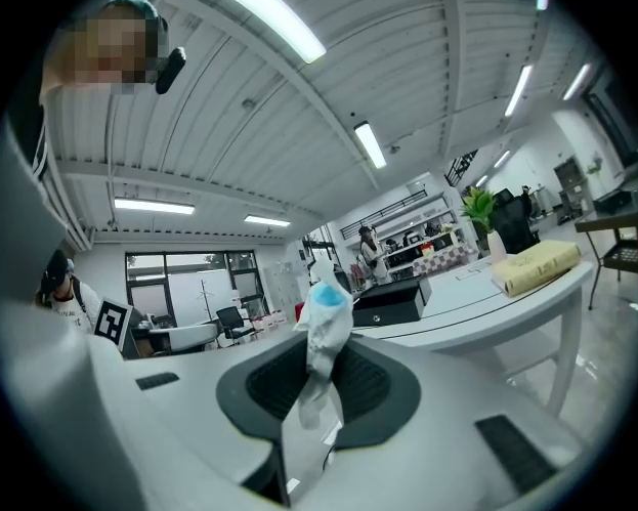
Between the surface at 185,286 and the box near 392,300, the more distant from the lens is the surface at 185,286.
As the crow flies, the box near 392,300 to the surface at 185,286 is 4.61 m.
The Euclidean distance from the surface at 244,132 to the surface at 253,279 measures 4.36 m.
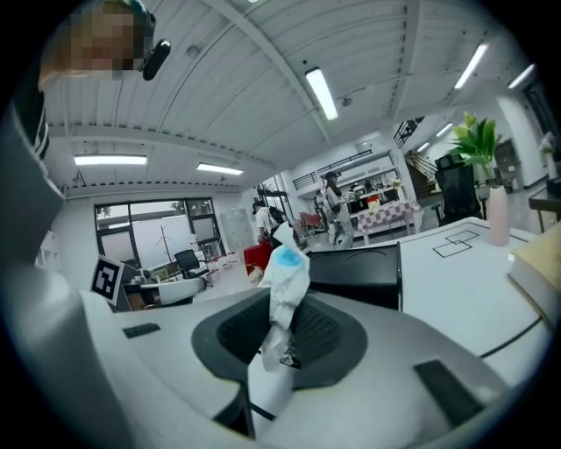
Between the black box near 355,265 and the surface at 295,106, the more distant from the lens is the surface at 295,106.
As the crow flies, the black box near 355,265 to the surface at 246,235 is 4.69 m.
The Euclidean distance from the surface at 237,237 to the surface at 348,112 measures 4.77 m.
